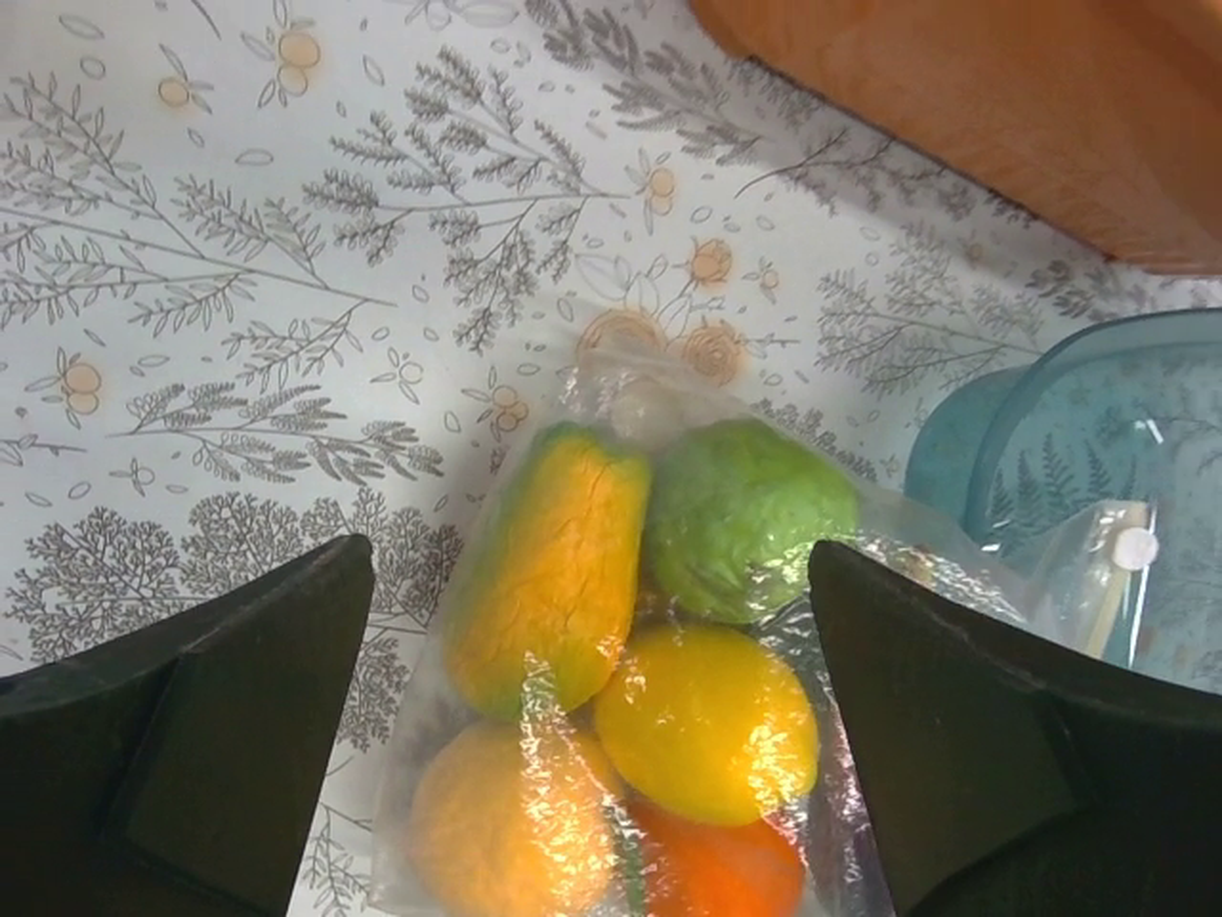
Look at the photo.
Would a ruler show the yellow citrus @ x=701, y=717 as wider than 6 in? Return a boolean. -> False
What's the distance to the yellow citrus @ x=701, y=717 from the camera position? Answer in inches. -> Close to 9.5 in.
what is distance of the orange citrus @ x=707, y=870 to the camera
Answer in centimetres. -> Approximately 27.1 cm.
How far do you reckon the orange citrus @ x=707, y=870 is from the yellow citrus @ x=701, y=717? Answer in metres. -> Close to 0.072 m.
